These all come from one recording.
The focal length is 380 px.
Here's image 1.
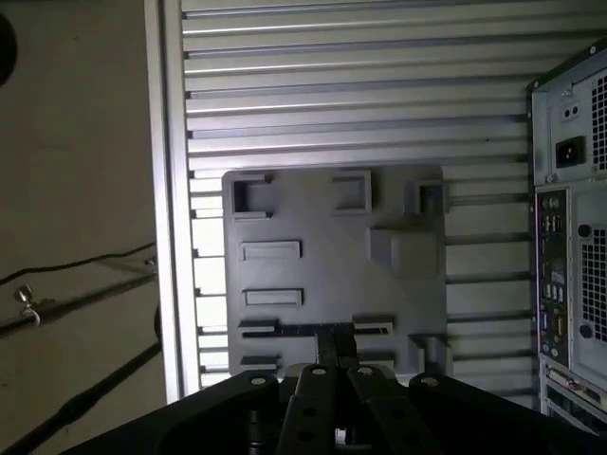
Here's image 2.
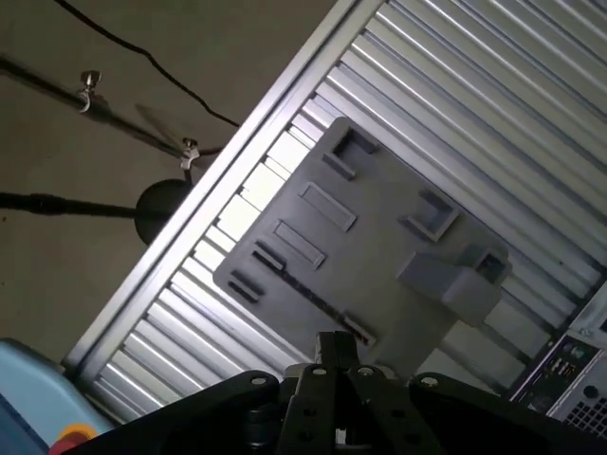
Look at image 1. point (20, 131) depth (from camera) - 117.4 cm
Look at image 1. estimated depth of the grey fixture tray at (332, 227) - 36.7 cm
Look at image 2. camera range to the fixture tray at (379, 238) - 36.5 cm
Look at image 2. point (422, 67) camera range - 36.8 cm
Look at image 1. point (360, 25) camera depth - 36.8 cm
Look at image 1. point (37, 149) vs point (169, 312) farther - Point (37, 149)
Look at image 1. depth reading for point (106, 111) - 116.7 cm
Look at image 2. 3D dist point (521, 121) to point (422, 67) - 11.1 cm
